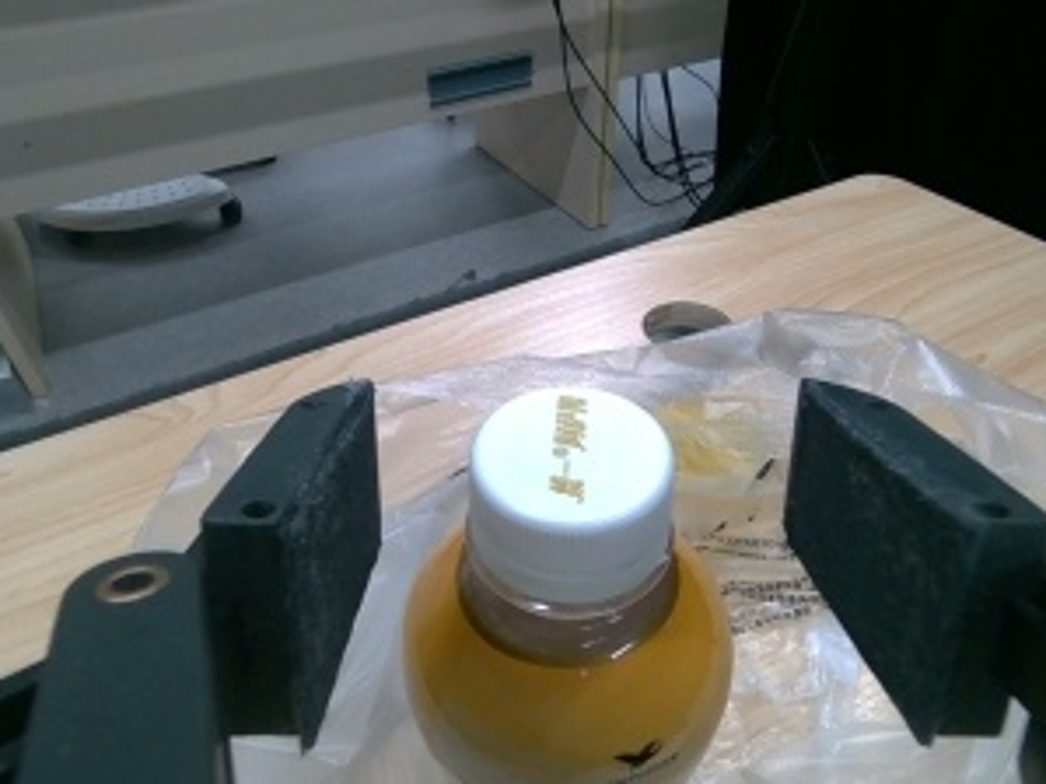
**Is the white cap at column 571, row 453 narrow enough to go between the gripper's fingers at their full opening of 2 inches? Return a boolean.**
True

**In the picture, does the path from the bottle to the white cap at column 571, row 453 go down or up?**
up

